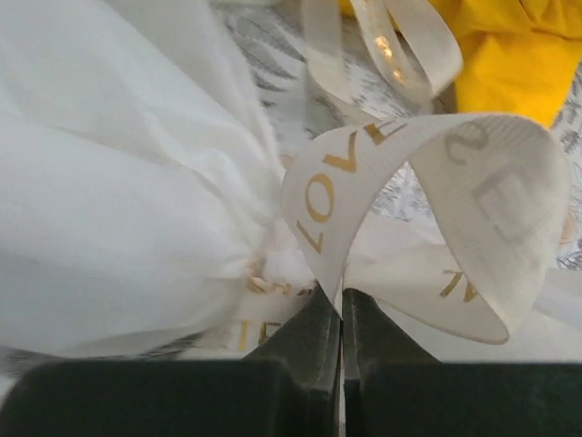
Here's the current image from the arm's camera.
Who's farther from the camera here, the point at <58, 292> or the point at <293, 21>? Tell me briefly. Answer: Looks like the point at <293, 21>.
Is the point at <534, 25> at a shallower depth than the point at <255, 293>? Answer yes or no. Answer: no
Give the depth of the point at <25, 324> relative to the camera. Use millimeters. No need to be exact. Tell me briefly. Answer: Approximately 153 mm.
Checking: how far is the point at <534, 25> from the point at <25, 324> (millimeters)? No need to be exact. Tell me briefly. Answer: Somewhere around 314 mm.
Determine whether the point at <509, 136> is located at a distance greater than 180 mm from the camera. Answer yes or no. Answer: no
What's the camera's distance to the point at <108, 60> (millimeters)? No need to be exact. Answer in a sentence. Answer: I'd say 171 mm.
Please give distance of the point at <108, 60> from the point at <58, 292>. Use millimeters. No need to be exact. Tell me briefly. Answer: Best guess: 82 mm.
